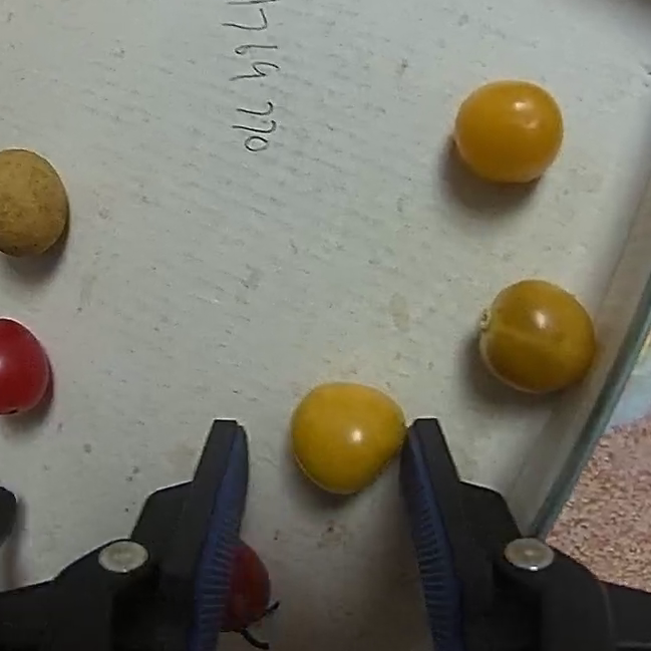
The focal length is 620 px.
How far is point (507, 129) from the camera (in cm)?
10.7
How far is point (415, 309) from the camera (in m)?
0.129
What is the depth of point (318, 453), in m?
0.116
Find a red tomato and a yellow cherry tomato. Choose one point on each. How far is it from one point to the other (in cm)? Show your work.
Red tomato: at (5, 362), depth ≈ 13.5 cm
Yellow cherry tomato: at (345, 425), depth ≈ 11.6 cm
Gap in the image plane ≈ 8.2 cm
Depth gap = 13.5 - 11.6 = 1.9 cm
Total distance = √(gap in the image plane² + depth gap²) = √(8.2² + 1.9²) = 8.4 cm
